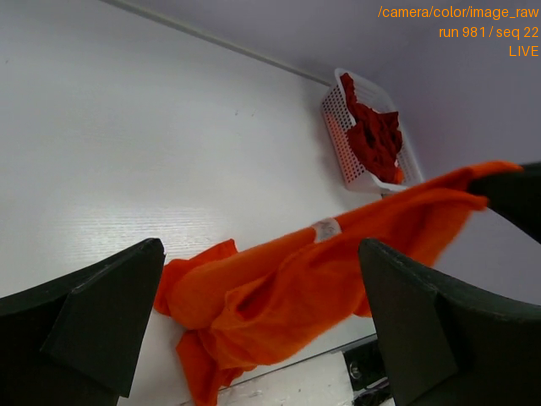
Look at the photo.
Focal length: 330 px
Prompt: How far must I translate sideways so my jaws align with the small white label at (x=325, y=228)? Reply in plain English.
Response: 45 mm to the right.

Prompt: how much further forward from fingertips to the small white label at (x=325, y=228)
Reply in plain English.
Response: 61 mm ahead.

